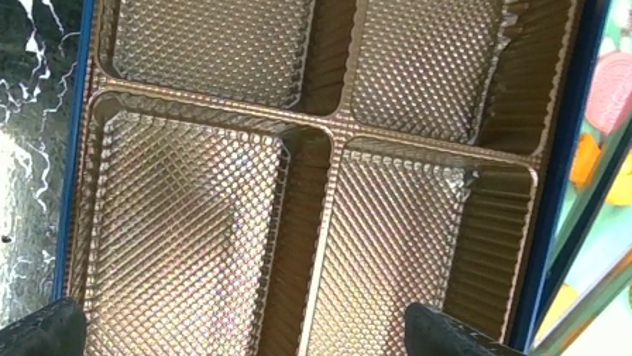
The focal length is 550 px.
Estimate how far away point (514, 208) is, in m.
0.26
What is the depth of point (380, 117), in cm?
27.7
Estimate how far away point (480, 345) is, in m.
0.11
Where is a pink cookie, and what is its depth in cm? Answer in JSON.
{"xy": [621, 71], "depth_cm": 31.5}
